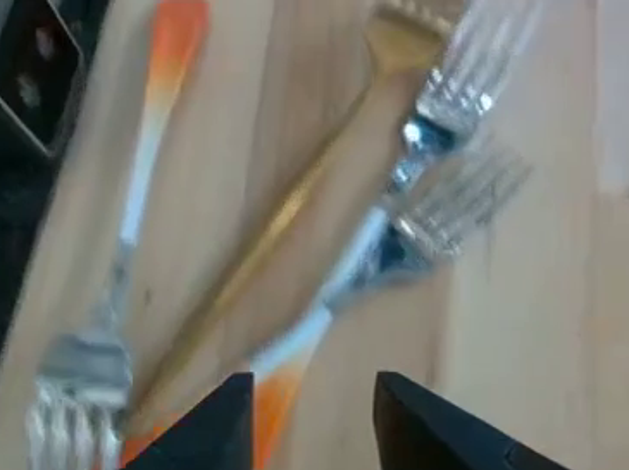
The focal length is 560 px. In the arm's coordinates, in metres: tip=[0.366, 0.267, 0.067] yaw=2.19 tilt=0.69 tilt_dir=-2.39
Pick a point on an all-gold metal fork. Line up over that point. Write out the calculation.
All-gold metal fork: pixel (297, 205)
Where the gripper would land: (331, 433)
Offset right in the picture ≈ -0.010 m
Offset up in the picture ≈ 0.076 m
Picture right, in the arm's axes = (cos(yaw), sin(yaw)) = (cos(2.19), sin(2.19)) = (-0.580, 0.814)
Picture up, in the arm's axes = (-sin(yaw), cos(yaw)) = (-0.814, -0.580)
Move = offset right * picture right + offset up * picture up = -0.010 * (-0.580, 0.814) + 0.076 * (-0.814, -0.580) = (-0.056, -0.052) m
Target = tip + move = (0.366, 0.267) + (-0.056, -0.052) = (0.310, 0.215) m
Length of the move = sqrt((-0.056)^2 + (-0.052)^2) = 0.076 m
Lined up to begin with (within 0.02 m)? 0.076 >= 0.02, so no
